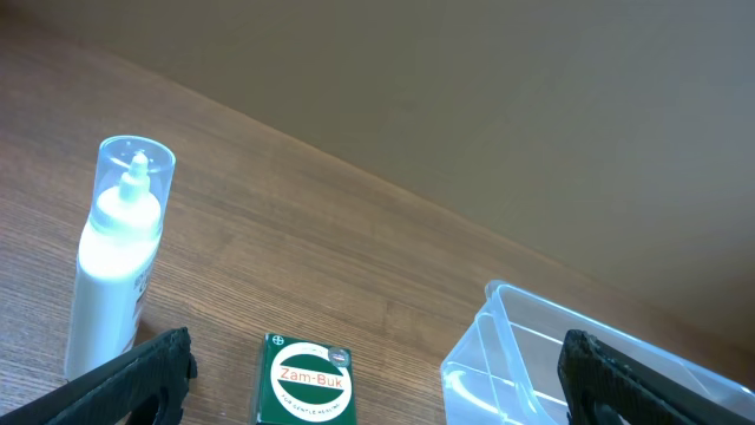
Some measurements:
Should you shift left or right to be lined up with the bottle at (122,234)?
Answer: left
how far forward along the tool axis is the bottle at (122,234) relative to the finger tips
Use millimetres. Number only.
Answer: 67
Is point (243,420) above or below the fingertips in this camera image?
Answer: below
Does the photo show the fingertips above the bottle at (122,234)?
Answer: no
